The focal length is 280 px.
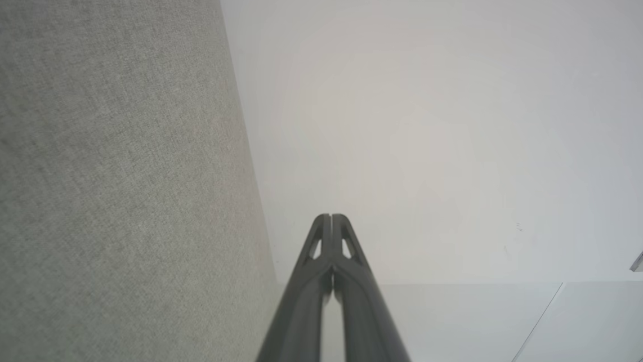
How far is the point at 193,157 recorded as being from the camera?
0.26 meters

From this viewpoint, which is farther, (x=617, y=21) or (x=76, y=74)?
(x=617, y=21)

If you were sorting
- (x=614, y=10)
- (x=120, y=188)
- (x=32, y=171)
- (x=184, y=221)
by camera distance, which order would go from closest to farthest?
(x=32, y=171) < (x=120, y=188) < (x=184, y=221) < (x=614, y=10)

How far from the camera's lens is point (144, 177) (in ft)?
0.63

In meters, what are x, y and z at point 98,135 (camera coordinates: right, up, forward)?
(-0.126, 0.026, 0.158)

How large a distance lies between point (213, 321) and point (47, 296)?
0.599ft

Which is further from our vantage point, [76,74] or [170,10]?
[170,10]

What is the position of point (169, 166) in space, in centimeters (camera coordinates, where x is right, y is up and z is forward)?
(-11.9, 1.2, 22.0)

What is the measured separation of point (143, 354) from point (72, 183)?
0.424 ft

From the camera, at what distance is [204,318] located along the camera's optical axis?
27.1cm

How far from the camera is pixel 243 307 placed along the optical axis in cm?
37.8

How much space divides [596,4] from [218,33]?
20.30 inches

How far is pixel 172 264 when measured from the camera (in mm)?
223

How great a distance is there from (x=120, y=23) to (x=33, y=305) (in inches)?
6.47

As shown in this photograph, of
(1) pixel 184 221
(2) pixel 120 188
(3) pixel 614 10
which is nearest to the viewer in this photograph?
(2) pixel 120 188

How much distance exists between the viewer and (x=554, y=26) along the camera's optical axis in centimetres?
35.6

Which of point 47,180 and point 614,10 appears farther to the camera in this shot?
point 614,10

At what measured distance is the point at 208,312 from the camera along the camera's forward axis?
28.0cm

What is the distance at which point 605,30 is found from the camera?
0.35m

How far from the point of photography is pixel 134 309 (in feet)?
0.61

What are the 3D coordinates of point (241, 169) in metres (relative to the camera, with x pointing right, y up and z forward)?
(-0.110, 0.017, 0.385)

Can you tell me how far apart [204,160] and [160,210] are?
0.08 metres

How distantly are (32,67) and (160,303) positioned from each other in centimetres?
16.7
